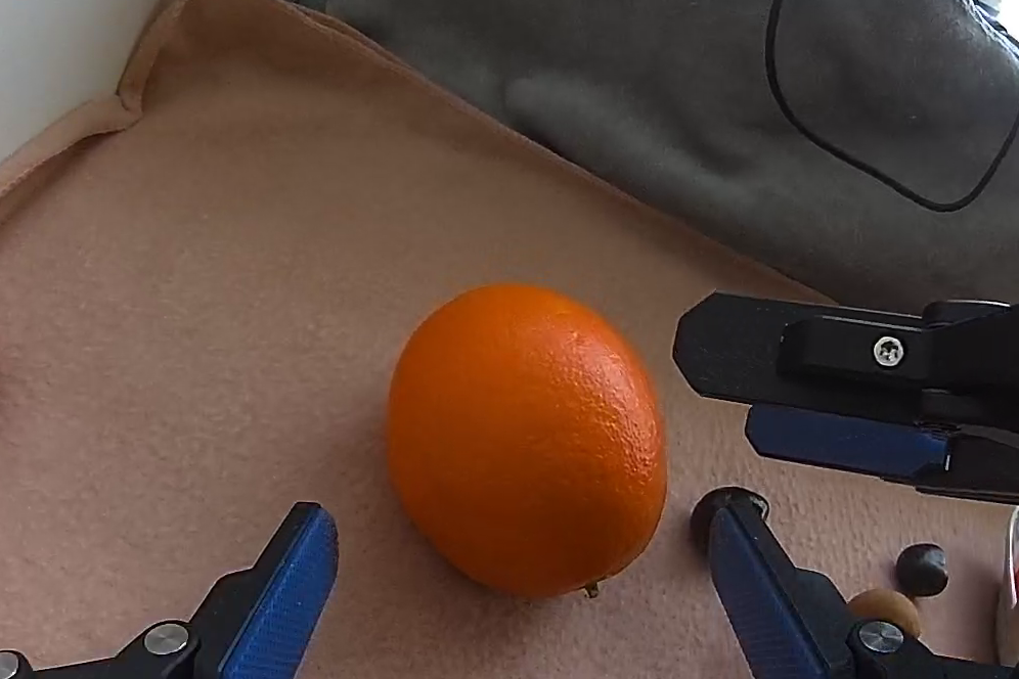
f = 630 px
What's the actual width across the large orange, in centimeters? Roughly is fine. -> approximately 6 centimetres
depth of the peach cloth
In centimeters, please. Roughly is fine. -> approximately 16 centimetres
